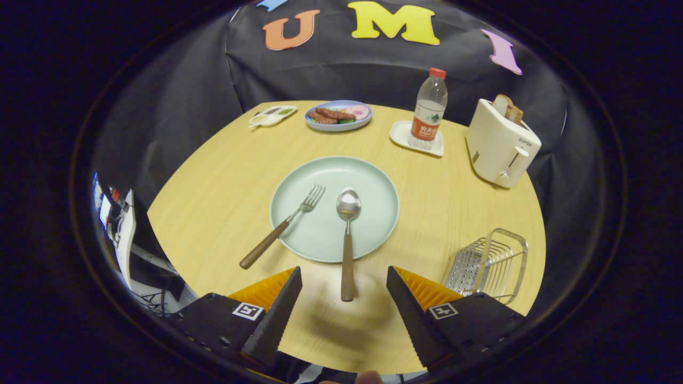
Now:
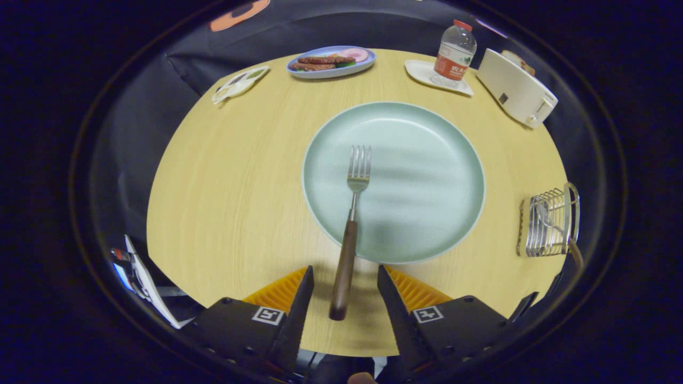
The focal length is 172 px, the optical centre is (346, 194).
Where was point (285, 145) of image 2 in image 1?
[276, 174]
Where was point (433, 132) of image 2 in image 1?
[374, 183]
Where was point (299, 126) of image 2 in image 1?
[290, 164]
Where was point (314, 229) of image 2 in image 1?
[266, 226]
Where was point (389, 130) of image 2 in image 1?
[342, 178]
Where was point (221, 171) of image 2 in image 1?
[233, 177]
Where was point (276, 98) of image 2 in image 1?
[288, 139]
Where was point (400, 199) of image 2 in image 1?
[323, 223]
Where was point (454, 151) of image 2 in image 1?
[384, 199]
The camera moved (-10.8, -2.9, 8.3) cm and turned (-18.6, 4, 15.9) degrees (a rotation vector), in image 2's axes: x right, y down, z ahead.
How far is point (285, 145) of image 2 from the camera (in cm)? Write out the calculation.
Same point in image 1: (276, 174)
Lens distortion: too large to triangulate
Estimated depth ≈ 22.2 cm
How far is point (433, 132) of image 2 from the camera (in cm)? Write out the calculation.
Same point in image 1: (374, 183)
Lens distortion: too large to triangulate
Estimated depth ≈ 19.5 cm
